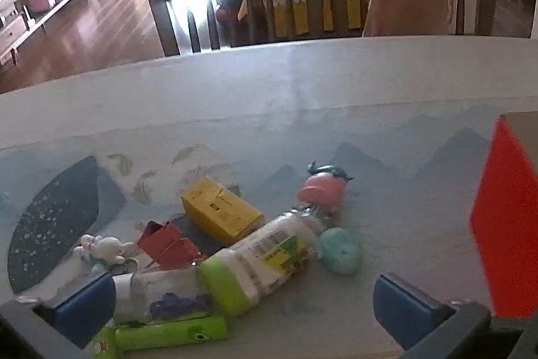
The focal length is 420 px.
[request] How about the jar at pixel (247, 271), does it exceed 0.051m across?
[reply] no
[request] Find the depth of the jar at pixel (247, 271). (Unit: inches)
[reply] 10.5in
